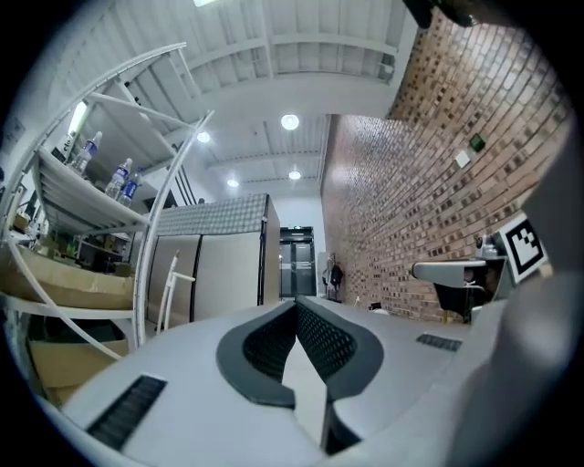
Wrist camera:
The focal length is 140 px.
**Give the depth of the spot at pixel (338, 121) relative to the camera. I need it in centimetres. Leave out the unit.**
298.9

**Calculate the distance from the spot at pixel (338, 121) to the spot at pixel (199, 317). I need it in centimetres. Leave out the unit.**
484.2

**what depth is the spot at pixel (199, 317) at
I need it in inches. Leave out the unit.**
50.1

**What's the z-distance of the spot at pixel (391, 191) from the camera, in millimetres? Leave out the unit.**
1404

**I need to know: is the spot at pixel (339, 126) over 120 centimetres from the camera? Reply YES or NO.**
YES

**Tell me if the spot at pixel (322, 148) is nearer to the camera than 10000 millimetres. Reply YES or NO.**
YES

